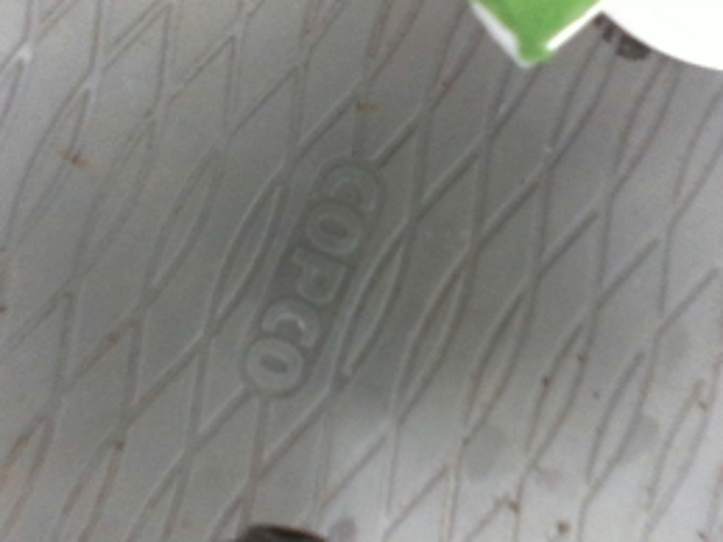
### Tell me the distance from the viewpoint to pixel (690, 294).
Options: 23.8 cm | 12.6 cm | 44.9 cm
12.6 cm

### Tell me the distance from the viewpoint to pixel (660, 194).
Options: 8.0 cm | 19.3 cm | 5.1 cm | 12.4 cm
12.4 cm

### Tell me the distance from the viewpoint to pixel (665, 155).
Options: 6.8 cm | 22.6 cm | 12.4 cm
12.4 cm

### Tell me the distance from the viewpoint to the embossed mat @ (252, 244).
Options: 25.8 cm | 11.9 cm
11.9 cm

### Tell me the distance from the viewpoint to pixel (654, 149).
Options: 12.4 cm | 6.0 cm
12.4 cm

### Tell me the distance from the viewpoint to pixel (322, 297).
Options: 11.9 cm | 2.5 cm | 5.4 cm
11.9 cm

